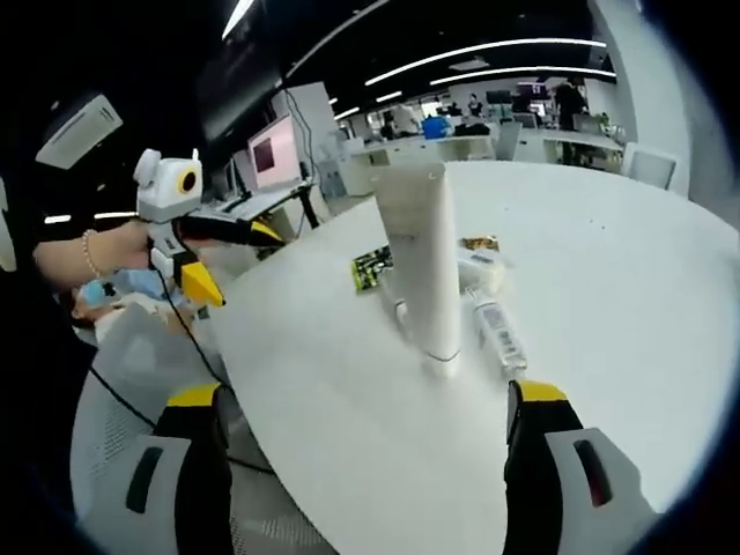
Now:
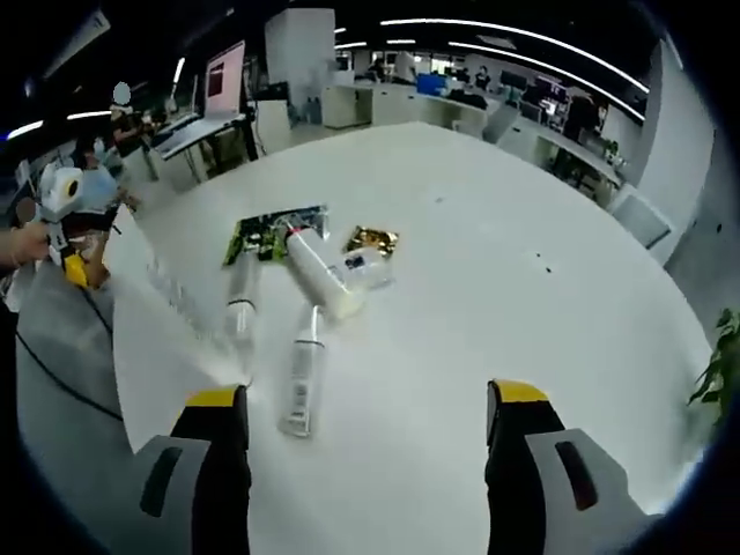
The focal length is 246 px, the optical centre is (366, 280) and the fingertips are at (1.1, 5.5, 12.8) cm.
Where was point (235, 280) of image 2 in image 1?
[389, 292]
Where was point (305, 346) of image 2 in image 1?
[487, 307]
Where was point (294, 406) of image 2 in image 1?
[504, 346]
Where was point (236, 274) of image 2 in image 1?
[387, 288]
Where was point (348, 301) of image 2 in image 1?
[495, 277]
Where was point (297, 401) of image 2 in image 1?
[505, 342]
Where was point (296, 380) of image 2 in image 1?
[495, 330]
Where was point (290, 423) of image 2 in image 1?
[507, 359]
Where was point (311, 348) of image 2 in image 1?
[493, 307]
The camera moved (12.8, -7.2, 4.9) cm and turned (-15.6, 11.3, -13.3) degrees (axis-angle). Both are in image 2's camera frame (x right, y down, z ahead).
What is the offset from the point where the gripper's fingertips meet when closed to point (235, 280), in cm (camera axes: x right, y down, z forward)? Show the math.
Match in image 1: (389, 292)
Lens distortion: too large to triangulate
Estimated depth ≈ 25.4 cm
Right of the camera ≈ -15.0 cm
Down from the camera ≈ 0.0 cm
Offset = (right, down, depth) - fingertips = (-15.0, 0.0, 25.4) - (1.1, 5.5, 12.8) = (-16.1, -5.5, 12.6) cm
Is that point where the fingertips would close? no
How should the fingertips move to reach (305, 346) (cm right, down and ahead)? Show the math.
Match in image 1: (487, 307)
Lens distortion: too large to triangulate
Estimated depth ≈ 20.4 cm
Right of the camera ≈ -5.2 cm
Down from the camera ≈ 5.8 cm
Offset = (right, down, depth) - fingertips = (-5.2, 5.8, 20.4) - (1.1, 5.5, 12.8) = (-6.3, 0.3, 7.6) cm
Is that point where the fingertips would close? no
